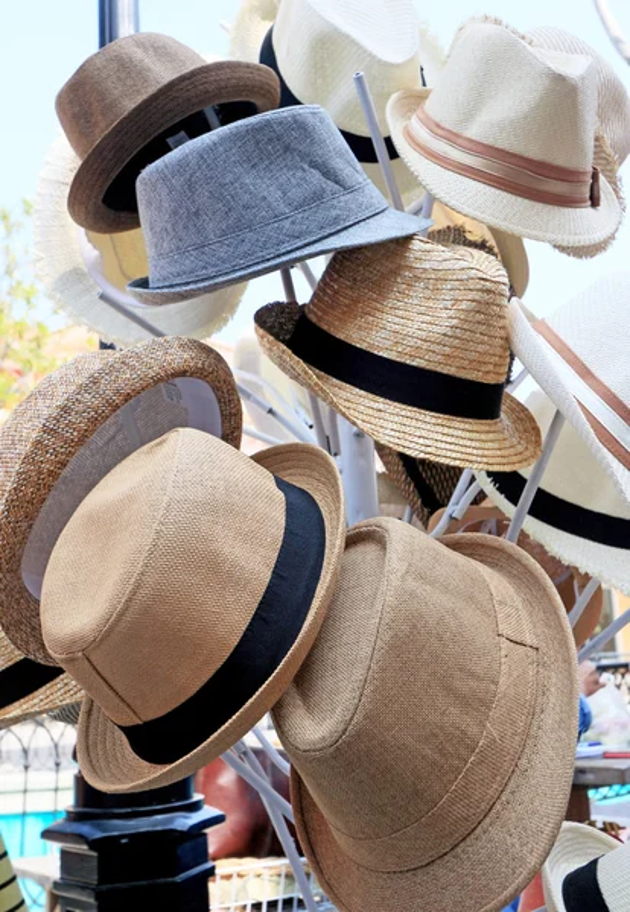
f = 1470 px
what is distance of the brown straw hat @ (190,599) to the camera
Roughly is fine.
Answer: 41 inches.
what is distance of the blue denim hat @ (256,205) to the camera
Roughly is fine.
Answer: 46 inches.
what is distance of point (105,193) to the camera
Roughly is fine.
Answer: 54 inches.
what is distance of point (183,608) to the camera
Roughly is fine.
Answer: 41 inches.
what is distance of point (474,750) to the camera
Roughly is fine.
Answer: 44 inches.
